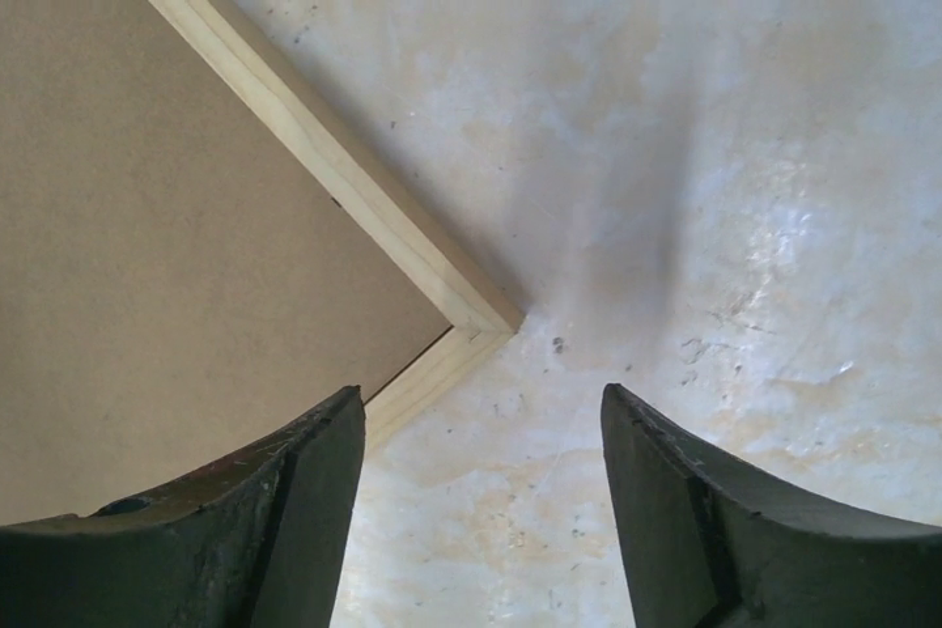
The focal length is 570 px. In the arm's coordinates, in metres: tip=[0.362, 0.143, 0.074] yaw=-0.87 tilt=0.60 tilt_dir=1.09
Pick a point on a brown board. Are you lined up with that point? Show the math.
Brown board: at (175, 295)
Going straight down, the gripper lands at: (525, 327)
Error right in the image ≈ -0.146 m
Error up in the image ≈ 0.002 m
Image right, in the arm's axes = (cos(yaw), sin(yaw)) = (cos(-0.87), sin(-0.87)) = (0.645, -0.764)
Image up, in the arm's axes = (-sin(yaw), cos(yaw)) = (0.764, 0.645)
Move = error right × image right + error up × image up = -0.146 × (0.645, -0.764) + 0.002 × (0.764, 0.645) = (-0.093, 0.113) m
Goal = tip + move = (0.362, 0.143) + (-0.093, 0.113) = (0.269, 0.256) m
Distance to move = √((-0.093)² + 0.113²) = 0.146 m
Lined up (within 0.02 m)? 0.146 ≥ 0.02, so no
